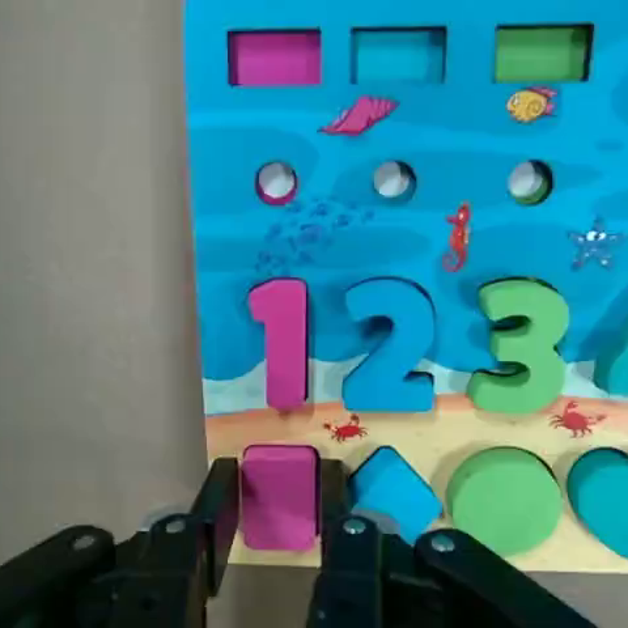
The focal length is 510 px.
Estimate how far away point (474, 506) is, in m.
0.156
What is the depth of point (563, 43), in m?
0.132
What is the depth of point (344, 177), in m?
0.140
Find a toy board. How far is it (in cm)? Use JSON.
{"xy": [458, 225], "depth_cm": 14.2}
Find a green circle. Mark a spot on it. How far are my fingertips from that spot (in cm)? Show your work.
Where the fingertips would meet: at (281, 486), depth ≈ 15.6 cm
Green circle: at (503, 493), depth ≈ 15.4 cm
Forward = object depth − fingertip depth = 15.4 − 15.6 = -0.2 cm
Right of the fingertips ≈ 6.8 cm
Down from the fingertips ≈ 0.2 cm
Distance = √(forward² + right² + down²) = √((-0.2)² + 6.8² + 0.2²) = 6.8 cm
